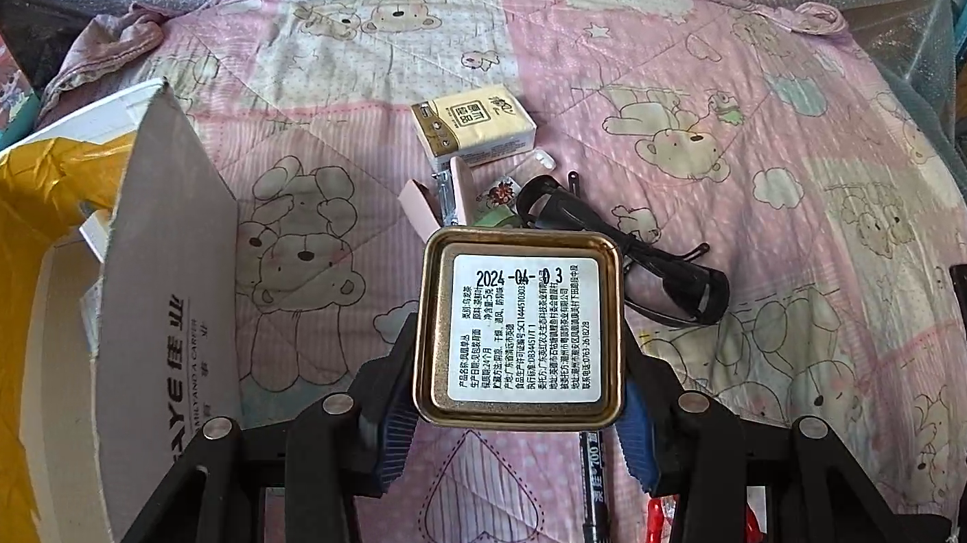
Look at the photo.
Input: what depth is the open cardboard box at
Output: 5.4 inches from the camera.
Input: What's the depth to the square gold metal tin?
Output: Around 3.6 inches.
Input: Planning a pinch grasp on the square gold metal tin: how wide is it?
Output: Somewhere near 1.8 inches.
